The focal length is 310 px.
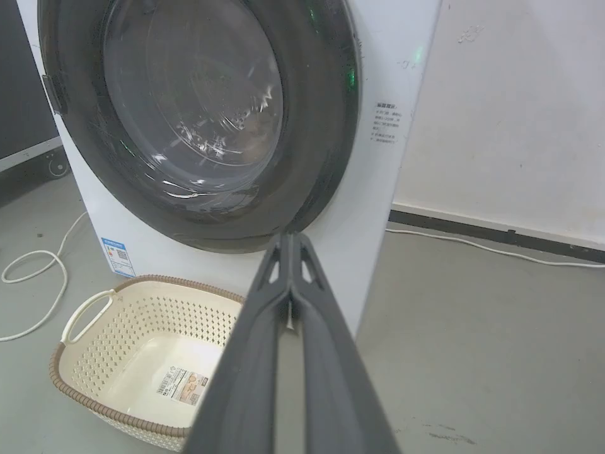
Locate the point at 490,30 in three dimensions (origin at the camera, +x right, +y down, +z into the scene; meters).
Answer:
(0.431, -0.451, 0.710)

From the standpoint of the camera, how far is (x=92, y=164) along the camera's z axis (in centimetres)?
50.7

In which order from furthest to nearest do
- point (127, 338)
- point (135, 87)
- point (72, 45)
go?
point (127, 338) → point (135, 87) → point (72, 45)

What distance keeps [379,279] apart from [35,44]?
851 millimetres

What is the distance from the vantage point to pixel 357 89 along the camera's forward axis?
31.7 centimetres

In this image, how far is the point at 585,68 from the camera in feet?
2.29

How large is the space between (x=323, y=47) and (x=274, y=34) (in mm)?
62

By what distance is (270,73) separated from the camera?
40.2 cm

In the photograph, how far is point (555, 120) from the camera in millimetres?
770

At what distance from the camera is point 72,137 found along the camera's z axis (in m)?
0.49

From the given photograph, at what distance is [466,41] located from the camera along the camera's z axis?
73.4 centimetres

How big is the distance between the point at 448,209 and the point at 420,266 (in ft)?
0.73

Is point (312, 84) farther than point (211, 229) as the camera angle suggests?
No

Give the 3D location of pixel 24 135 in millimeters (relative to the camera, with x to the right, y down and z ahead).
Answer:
(-974, -320, 986)

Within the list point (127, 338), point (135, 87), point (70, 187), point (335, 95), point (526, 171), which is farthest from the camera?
point (70, 187)

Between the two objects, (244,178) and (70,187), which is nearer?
(244,178)

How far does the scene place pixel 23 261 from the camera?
2.605 ft

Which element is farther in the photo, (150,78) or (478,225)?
(478,225)

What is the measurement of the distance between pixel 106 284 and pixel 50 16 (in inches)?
23.09

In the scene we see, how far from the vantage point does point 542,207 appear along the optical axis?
887mm

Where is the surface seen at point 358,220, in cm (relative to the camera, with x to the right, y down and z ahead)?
(8.0, -1.0, 45.1)

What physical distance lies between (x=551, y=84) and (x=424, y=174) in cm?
35.4

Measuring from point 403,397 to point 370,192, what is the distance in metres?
0.41
